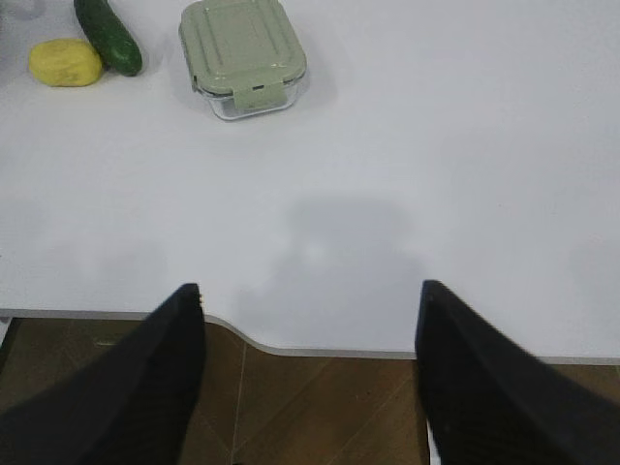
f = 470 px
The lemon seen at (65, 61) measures 46 millimeters across.
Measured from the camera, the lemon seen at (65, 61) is 472 millimeters away.
